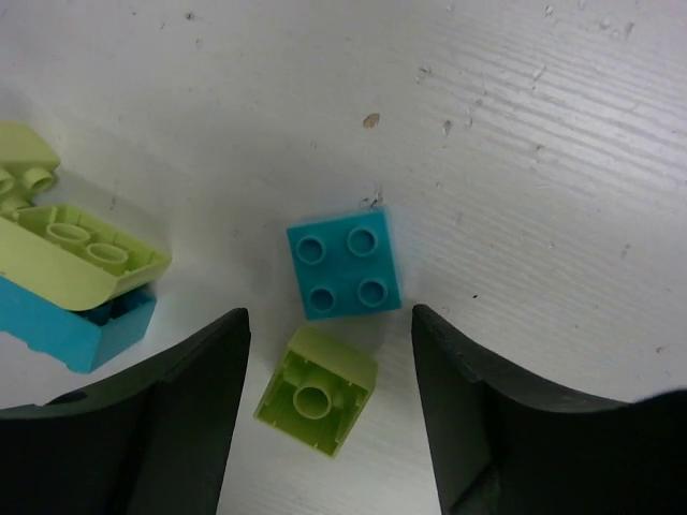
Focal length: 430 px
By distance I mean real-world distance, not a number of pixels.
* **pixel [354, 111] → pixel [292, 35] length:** 1.2 in
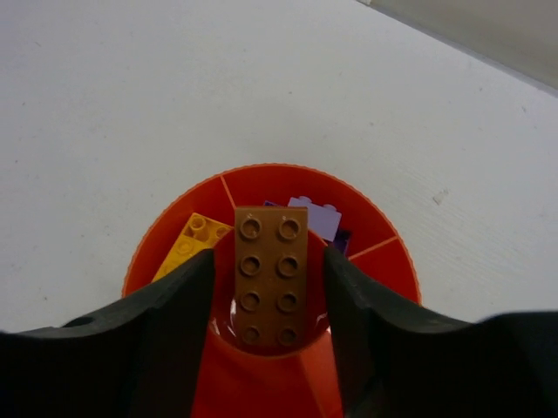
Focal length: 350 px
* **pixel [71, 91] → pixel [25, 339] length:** 14.7 in
